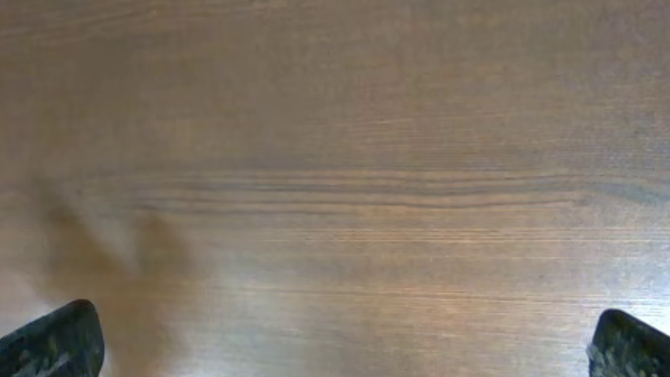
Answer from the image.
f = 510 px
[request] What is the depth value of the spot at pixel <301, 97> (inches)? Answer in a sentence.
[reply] I'd say 16.2 in.
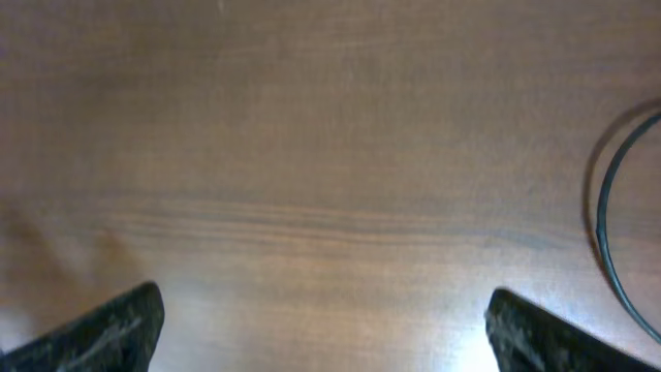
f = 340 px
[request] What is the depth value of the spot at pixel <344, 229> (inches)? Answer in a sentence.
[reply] I'd say 12.1 in.
